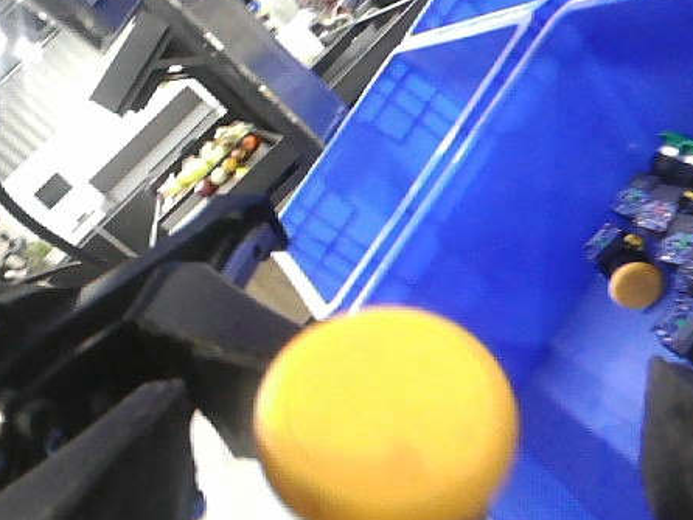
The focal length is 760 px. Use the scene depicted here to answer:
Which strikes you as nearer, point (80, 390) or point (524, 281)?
point (80, 390)

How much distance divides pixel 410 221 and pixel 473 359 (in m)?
0.480

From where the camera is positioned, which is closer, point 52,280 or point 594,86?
point 52,280

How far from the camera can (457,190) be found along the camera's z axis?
1.907 ft

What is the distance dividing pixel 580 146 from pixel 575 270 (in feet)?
0.332

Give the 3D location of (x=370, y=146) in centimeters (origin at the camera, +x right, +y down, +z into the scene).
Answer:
(3.2, -15.0, 100.7)

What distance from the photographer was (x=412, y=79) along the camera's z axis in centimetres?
100.2

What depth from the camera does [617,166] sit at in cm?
60.7

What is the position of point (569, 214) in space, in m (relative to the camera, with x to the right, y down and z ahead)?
(0.180, -0.036, 0.606)

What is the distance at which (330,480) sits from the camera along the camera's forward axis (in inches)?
3.94

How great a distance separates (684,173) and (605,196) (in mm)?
74

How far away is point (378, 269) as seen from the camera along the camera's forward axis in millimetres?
585

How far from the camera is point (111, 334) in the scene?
17.2 cm

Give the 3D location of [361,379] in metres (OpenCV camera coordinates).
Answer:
(0.002, 0.017, 0.109)

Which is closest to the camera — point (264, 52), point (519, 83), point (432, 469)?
point (432, 469)

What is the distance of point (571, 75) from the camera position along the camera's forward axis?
58.3 centimetres

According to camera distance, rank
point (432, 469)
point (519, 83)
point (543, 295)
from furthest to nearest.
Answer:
point (543, 295) → point (519, 83) → point (432, 469)

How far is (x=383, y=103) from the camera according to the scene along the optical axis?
100.1cm

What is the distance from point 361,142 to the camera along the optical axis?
1004 mm

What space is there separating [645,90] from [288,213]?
1.722 ft

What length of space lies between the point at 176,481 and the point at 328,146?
0.909m

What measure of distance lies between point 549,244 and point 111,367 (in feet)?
1.594

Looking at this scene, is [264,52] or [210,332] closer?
[210,332]
